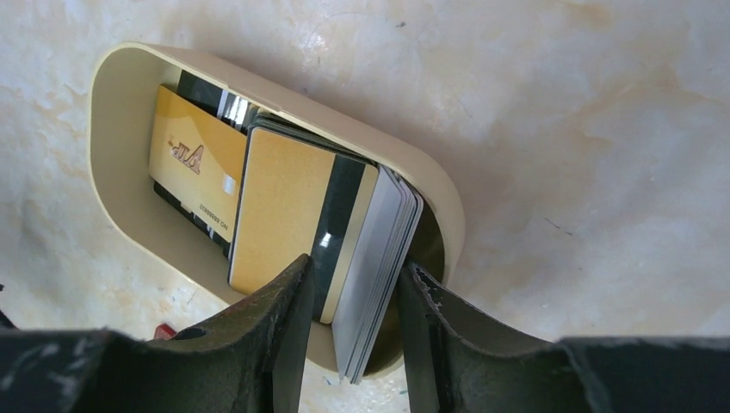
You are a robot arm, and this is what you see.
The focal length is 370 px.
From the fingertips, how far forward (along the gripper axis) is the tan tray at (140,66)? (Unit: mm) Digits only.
91

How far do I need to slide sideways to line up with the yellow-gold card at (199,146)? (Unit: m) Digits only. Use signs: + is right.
-0.080

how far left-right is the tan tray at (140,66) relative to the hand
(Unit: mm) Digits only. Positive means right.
-107

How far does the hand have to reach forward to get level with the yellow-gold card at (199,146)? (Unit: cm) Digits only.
6.4

